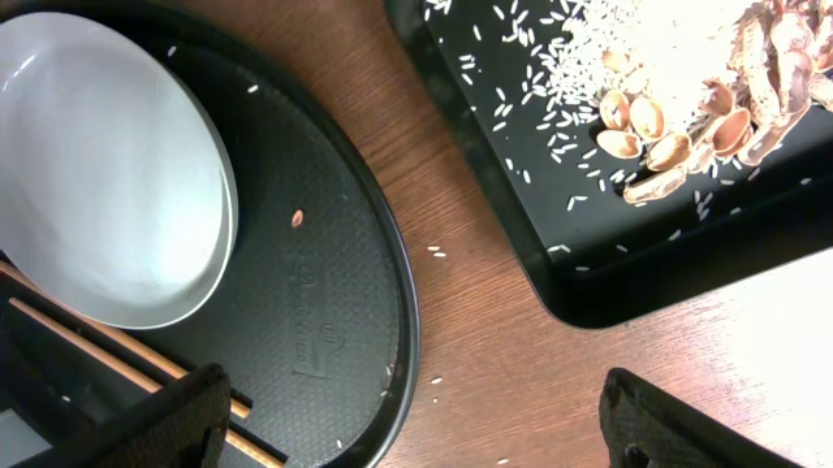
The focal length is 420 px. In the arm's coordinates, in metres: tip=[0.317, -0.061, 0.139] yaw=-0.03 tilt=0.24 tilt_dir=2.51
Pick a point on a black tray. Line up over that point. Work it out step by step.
Black tray: at (600, 285)
Going straight down, the gripper lands at: (466, 219)
Gap right in the picture ≈ 0.072 m
Gap up in the picture ≈ -0.029 m
Picture right, in the arm's axes = (cos(yaw), sin(yaw)) = (cos(-0.03), sin(-0.03)) = (1.000, -0.030)
Picture up, in the arm's axes = (-sin(yaw), cos(yaw)) = (0.030, 1.000)
Move = gap right × picture right + gap up × picture up = 0.072 × (1.000, -0.030) + (-0.029) × (0.030, 1.000) = (0.071, -0.031) m
New position = tip + move = (0.317, -0.061) + (0.071, -0.031) = (0.388, -0.092) m
Length of the move = √(0.071² + (-0.031)²) = 0.077 m
Lined up already (within 0.02 m)? 0.077 ≥ 0.02, so no
